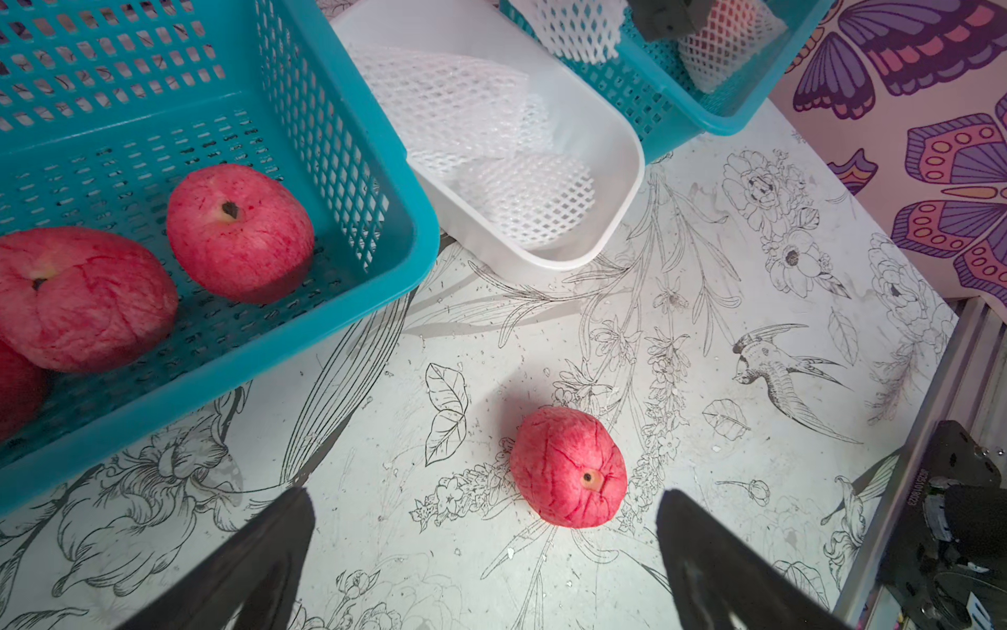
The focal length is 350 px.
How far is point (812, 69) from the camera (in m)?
0.467
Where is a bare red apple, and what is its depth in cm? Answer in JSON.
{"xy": [568, 466], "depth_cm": 20.5}
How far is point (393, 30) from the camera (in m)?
0.292
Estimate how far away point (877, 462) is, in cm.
34.1
